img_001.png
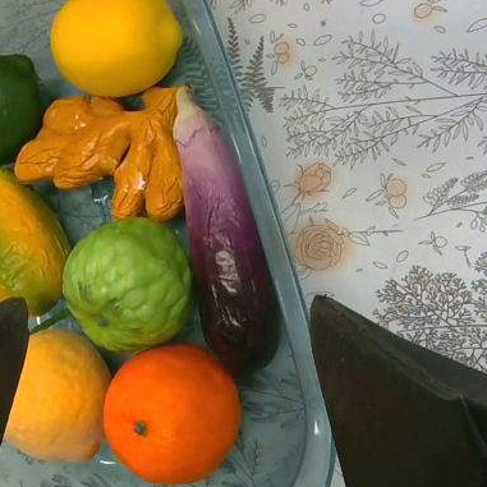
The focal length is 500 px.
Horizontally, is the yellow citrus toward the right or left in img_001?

left

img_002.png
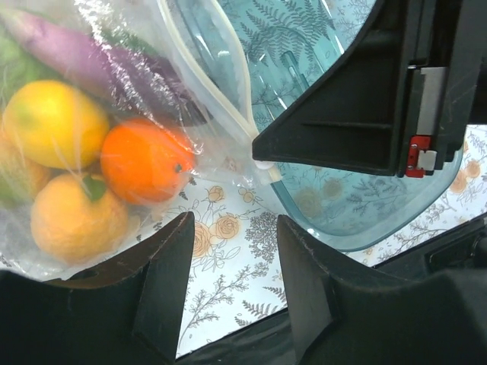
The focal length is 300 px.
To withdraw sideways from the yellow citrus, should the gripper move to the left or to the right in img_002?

right

